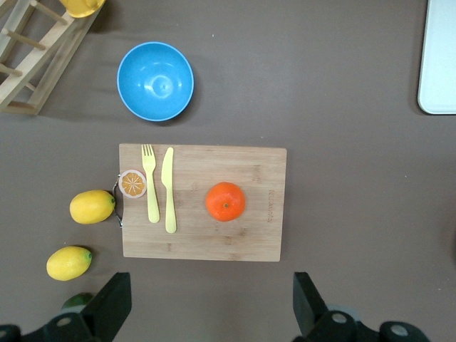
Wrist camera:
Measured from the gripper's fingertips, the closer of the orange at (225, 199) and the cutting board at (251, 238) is the orange.
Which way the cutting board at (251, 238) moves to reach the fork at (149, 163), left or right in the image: left.
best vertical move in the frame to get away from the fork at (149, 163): down
